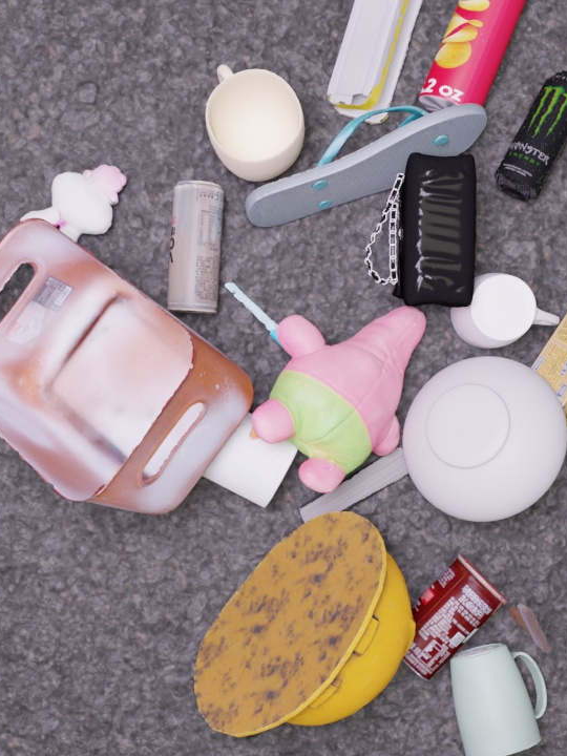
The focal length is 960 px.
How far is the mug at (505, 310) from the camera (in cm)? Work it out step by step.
Edge pixels: (450, 318), (560, 319)
True size ≈ 11.6 cm
Size in the image = sqrt((560 - 450)^2 + (319 - 318)^2) = 110 px
Depth = focal length * true size / size in the image = 960 * 11.6 / 110 = 101.2 cm
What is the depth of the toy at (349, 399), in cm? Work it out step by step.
Edge pixels: (312, 322), (313, 491)
True size ≈ 17.5 cm
Size in the image = sqrt((313 - 312)^2 + (491 - 322)^2) = 169 px
Depth = focal length * true size / size in the image = 960 * 17.5 / 169 = 99.4 cm
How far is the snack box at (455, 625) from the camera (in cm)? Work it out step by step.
Edge pixels: (404, 661), (486, 579)
True size ≈ 12.4 cm
Size in the image = sqrt((486 - 404)^2 + (661 - 579)^2) = 116 px
Depth = focal length * true size / size in the image = 960 * 12.4 / 116 = 102.6 cm
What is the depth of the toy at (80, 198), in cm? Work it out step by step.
Edge pixels: (21, 220), (126, 178)
True size ≈ 12.0 cm
Size in the image = sqrt((126 - 21)^2 + (220 - 178)^2) = 113 px
Depth = focal length * true size / size in the image = 960 * 12.0 / 113 = 101.9 cm
